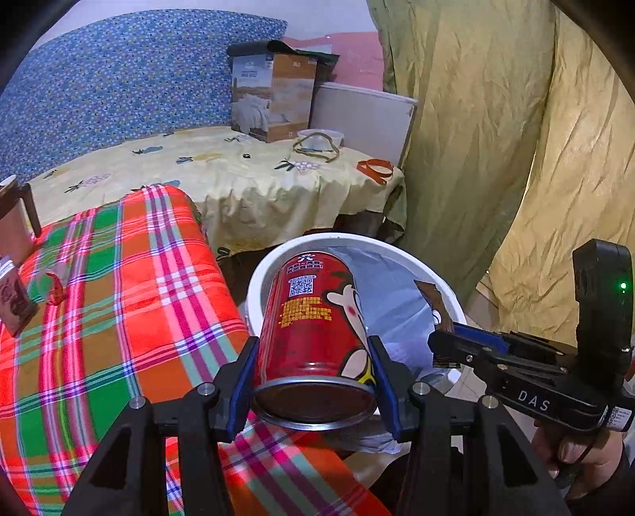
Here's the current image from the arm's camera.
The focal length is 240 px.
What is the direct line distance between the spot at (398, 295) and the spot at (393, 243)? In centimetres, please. 83.4 centimetres
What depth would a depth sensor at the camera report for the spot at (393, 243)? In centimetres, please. 110.2 centimetres
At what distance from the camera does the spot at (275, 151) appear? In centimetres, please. 91.7 centimetres
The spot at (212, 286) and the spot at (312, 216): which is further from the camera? the spot at (312, 216)
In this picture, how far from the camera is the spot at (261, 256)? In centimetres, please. 73.5 centimetres
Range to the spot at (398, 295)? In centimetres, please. 32.9 centimetres
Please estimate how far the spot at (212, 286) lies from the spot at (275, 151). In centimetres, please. 88.3 centimetres
